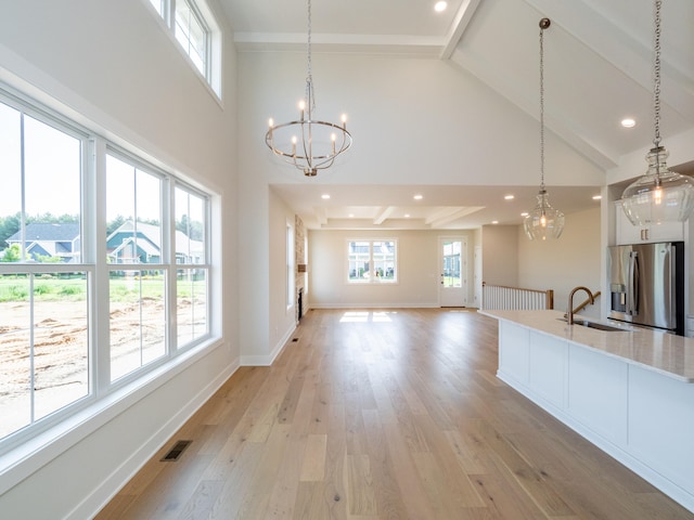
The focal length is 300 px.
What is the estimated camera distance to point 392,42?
4.00 m

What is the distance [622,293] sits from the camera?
406 centimetres

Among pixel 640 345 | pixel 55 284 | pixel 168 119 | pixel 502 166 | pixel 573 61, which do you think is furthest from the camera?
pixel 502 166

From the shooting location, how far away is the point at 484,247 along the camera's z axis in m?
8.95

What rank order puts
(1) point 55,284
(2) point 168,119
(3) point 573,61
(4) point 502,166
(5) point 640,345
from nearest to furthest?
(1) point 55,284, (5) point 640,345, (2) point 168,119, (3) point 573,61, (4) point 502,166

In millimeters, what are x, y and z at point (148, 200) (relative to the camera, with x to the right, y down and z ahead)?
(-1621, -481, 2467)

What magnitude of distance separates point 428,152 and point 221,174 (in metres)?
2.78

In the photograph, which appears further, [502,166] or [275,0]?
[502,166]

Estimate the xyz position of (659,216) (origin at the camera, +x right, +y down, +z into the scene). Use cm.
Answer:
(209, -29, 202)

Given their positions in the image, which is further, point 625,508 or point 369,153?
point 369,153

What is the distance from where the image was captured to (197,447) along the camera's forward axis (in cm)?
234

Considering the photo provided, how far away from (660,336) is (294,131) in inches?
172

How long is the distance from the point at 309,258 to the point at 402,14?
704 centimetres

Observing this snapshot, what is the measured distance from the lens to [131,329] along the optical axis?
2.25m

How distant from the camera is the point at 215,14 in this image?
3.44m

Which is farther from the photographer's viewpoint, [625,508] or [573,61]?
[573,61]

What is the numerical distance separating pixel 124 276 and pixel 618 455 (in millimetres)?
3806

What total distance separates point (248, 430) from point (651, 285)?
15.9ft

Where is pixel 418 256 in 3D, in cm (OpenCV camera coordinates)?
(233, -12, 995)

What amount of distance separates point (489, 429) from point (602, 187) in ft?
13.1

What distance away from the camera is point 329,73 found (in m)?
4.18

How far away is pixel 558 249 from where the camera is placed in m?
7.20

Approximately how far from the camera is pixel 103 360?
1.93 m
